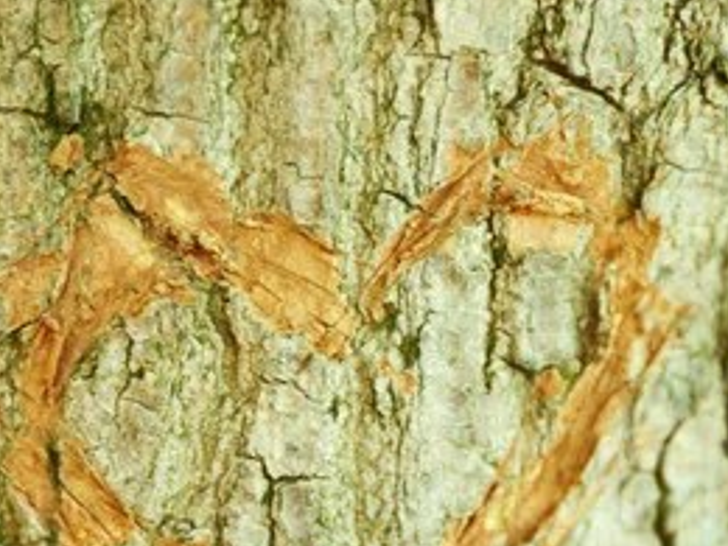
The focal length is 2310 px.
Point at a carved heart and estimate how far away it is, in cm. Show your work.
Location: (301, 292)
Edges: (15, 438), (659, 354)
Span in pixels = sqrt((659 - 15)^2 + (438 - 354)^2) = 649 px
Actual span: about 11.5 cm
Distance from the camera = focal length * actual span / span in pixels = 2310 * 11.5 / 649 = 40.9 cm
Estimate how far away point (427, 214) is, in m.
0.40
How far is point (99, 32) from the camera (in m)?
0.40
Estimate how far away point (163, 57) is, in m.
0.40
